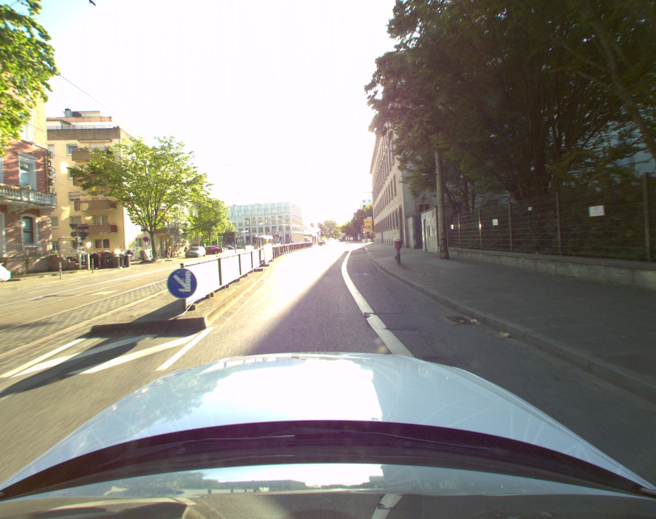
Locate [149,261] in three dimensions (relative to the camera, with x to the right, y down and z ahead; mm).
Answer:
(-18966, 152, 30846)

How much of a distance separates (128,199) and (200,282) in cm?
2893

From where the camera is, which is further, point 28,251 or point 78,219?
point 78,219

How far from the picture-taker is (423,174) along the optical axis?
56.8ft

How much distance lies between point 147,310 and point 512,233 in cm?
1246

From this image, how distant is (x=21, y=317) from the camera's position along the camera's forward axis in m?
6.47

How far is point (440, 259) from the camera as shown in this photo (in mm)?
15284

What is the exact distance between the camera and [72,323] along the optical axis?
5765mm

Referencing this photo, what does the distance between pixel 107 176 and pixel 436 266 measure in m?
30.3

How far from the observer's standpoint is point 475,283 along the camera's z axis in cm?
843

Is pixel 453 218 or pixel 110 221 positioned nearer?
pixel 453 218

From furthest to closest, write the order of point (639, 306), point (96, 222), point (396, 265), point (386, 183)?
point (386, 183), point (96, 222), point (396, 265), point (639, 306)

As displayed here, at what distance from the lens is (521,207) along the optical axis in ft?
37.7

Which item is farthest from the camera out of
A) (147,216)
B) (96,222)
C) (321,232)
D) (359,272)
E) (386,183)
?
(321,232)

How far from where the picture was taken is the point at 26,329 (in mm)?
5508

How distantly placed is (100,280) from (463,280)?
643 inches

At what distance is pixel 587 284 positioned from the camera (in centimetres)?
721

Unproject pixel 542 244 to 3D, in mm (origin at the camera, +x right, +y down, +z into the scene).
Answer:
(7312, -542, 10682)

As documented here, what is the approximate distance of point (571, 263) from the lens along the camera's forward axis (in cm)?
845

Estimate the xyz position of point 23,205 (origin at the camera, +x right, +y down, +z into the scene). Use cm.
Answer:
(-2038, -353, 1869)

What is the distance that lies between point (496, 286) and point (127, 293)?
35.7ft

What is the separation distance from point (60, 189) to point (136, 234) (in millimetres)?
9088

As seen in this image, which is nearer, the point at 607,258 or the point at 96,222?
the point at 607,258
